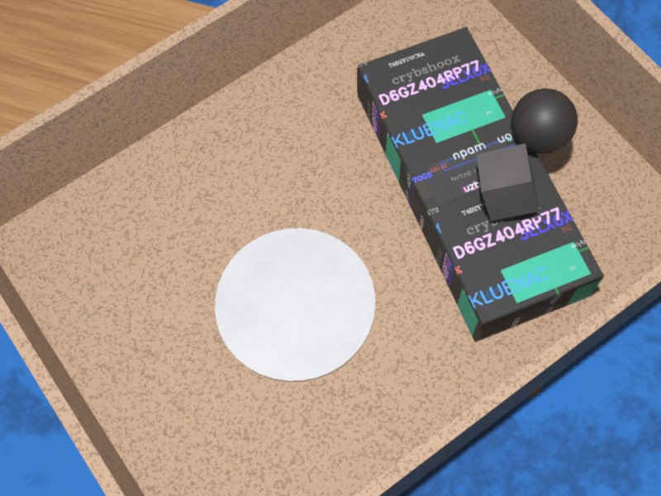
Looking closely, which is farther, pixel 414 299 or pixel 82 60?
pixel 82 60

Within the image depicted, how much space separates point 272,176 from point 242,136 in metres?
0.037

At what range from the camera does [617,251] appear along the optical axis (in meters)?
0.579

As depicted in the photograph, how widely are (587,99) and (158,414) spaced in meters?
0.353

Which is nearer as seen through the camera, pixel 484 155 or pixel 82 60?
pixel 484 155

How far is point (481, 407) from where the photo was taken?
0.471 m

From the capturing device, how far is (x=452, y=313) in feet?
1.859

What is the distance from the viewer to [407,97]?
583mm

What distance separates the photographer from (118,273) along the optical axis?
0.584 metres

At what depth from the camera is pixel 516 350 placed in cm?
55.6

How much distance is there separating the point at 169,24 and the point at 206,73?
7.7 cm

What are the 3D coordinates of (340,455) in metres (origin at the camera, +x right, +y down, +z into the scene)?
(0.006, 0.122, 0.536)

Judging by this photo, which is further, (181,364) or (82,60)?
(82,60)

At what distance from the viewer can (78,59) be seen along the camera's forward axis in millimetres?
651

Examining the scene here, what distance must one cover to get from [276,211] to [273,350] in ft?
0.316

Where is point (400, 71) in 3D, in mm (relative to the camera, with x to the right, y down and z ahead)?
(46, -115, 591)

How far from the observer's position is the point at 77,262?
1.930ft
